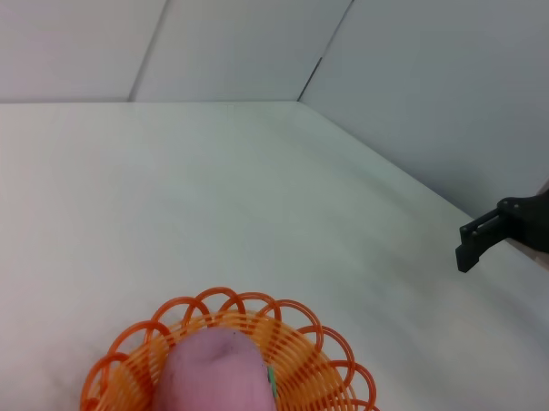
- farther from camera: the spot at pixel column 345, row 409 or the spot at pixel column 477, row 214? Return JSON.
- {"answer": "spot at pixel column 477, row 214"}
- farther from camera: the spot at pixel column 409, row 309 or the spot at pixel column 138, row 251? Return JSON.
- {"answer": "spot at pixel column 409, row 309"}
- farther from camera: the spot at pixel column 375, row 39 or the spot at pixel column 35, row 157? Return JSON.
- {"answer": "spot at pixel column 375, row 39"}
